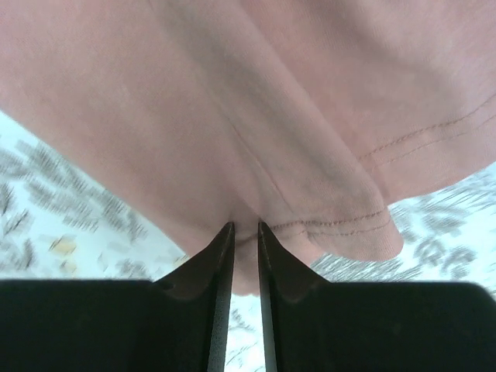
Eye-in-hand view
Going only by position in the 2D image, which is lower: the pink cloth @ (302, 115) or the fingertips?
the fingertips
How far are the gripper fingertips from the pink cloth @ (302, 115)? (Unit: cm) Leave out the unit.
6.1
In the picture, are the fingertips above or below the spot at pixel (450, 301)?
above
